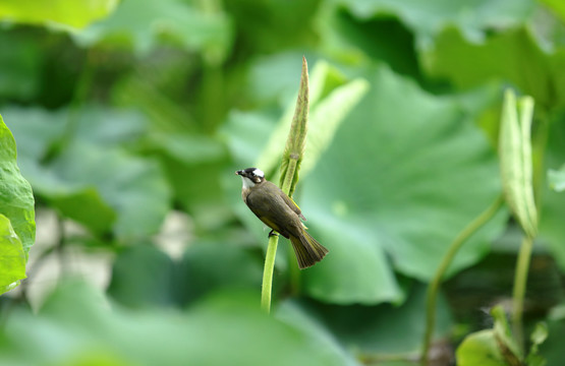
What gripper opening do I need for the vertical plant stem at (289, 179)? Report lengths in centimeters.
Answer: 2.3 centimeters
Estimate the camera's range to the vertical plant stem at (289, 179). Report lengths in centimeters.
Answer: 133.8 centimeters
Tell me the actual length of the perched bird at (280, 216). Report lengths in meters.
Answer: 0.162 meters
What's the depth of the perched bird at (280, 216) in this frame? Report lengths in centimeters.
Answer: 128.7 centimeters
